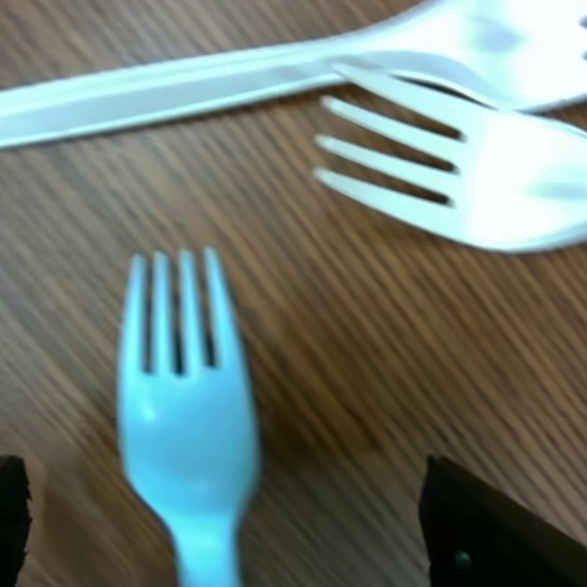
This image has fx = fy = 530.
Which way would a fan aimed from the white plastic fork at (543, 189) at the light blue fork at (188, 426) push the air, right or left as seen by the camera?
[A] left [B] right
[A]
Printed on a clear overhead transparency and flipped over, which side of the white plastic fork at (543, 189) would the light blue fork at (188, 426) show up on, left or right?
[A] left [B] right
[B]
